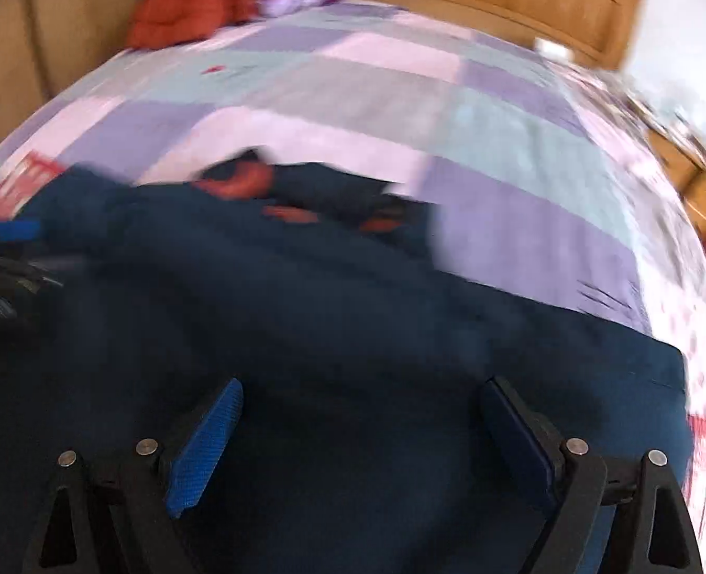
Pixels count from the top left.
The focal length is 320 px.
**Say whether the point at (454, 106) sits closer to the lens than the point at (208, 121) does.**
No.

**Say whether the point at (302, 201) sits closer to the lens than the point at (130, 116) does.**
Yes.

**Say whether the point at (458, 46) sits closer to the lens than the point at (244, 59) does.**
No.

